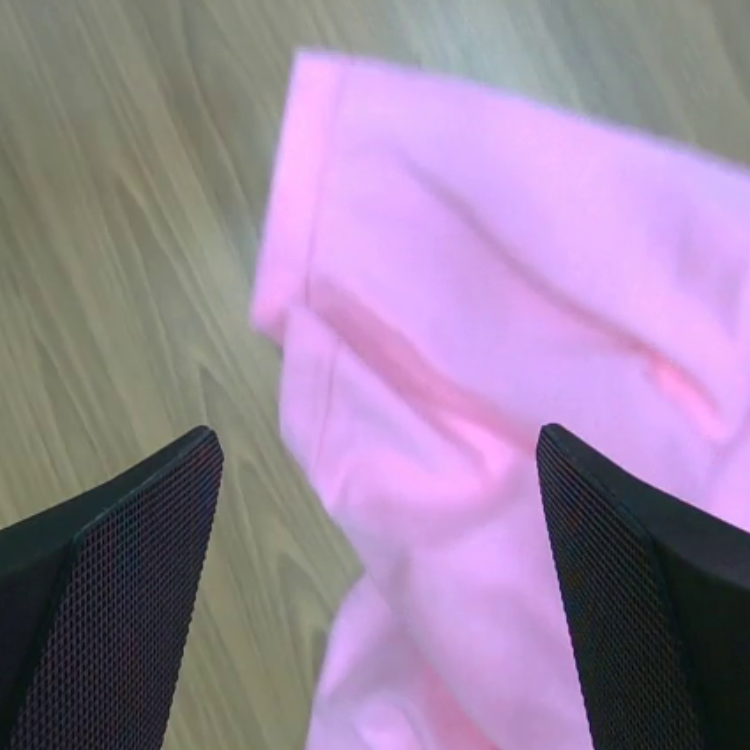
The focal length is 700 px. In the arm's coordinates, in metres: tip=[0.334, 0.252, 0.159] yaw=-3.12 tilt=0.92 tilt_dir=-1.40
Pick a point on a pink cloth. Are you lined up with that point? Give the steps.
Pink cloth: pixel (489, 265)
Spot straight below the gripper: (454, 407)
Offset right in the image ≈ 0.015 m
Offset up in the image ≈ 0.057 m
Image right, in the arm's axes = (cos(yaw), sin(yaw)) = (cos(-3.12), sin(-3.12)) = (-1.000, -0.022)
Image up, in the arm's axes = (-sin(yaw), cos(yaw)) = (0.022, -1.000)
Move = offset right * image right + offset up * image up = 0.015 * (-1.000, -0.022) + 0.057 * (0.022, -1.000) = (-0.014, -0.057) m
New position = tip + move = (0.334, 0.252) + (-0.014, -0.057) = (0.320, 0.195) m
Length of the move = sqrt((-0.014)^2 + (-0.057)^2) = 0.059 m
Lined up (within 0.02 m)? 0.059 >= 0.02, so no
